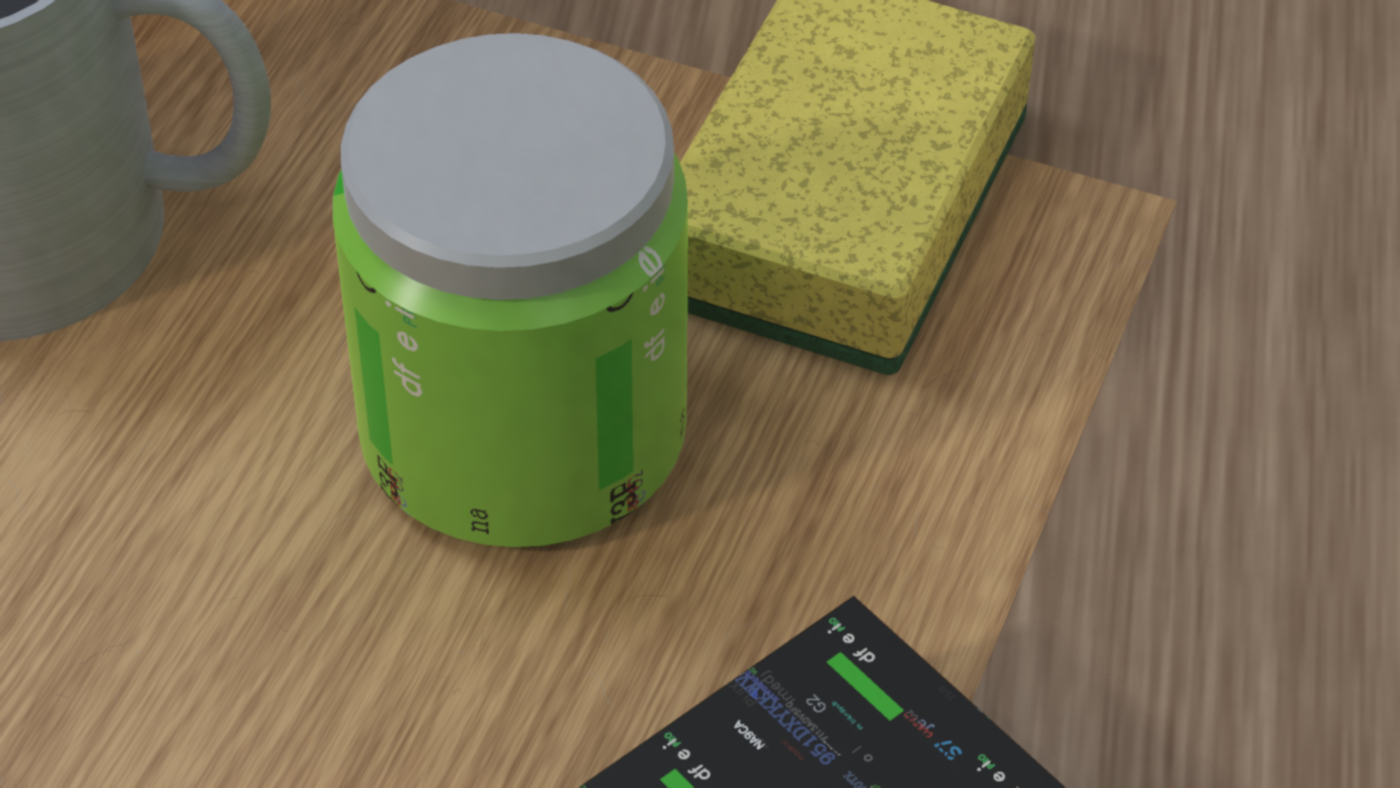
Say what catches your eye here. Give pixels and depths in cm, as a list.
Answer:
- jar (514, 288): 70.8 cm

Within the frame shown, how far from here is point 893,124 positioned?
839 mm

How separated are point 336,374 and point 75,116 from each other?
0.324 feet

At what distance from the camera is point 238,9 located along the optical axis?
0.918 meters

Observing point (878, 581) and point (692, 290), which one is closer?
point (878, 581)

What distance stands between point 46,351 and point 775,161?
20.6 centimetres

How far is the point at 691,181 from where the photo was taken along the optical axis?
82.3cm

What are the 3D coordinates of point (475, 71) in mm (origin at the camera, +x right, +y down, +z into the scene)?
(-55, -79, 742)

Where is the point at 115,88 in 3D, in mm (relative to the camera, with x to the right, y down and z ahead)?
(-154, -80, 797)

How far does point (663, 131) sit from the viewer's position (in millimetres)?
729

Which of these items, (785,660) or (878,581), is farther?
(878,581)

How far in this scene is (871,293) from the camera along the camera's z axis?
80.0 cm

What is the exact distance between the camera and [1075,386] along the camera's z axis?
82.1 centimetres

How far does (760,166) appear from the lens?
0.827m

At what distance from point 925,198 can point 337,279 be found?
6.51 inches

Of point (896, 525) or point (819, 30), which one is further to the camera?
point (819, 30)

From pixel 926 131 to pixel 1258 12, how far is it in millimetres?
143

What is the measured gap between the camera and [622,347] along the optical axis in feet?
2.404
